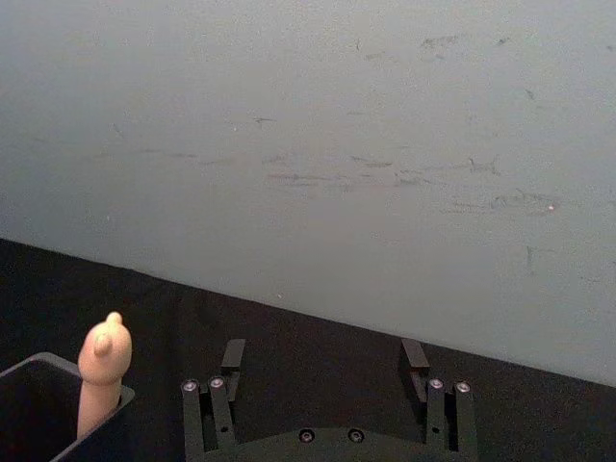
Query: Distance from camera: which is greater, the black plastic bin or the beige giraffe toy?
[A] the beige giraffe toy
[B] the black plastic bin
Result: B
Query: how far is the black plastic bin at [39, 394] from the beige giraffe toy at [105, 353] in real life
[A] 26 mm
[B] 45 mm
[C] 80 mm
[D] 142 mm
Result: C
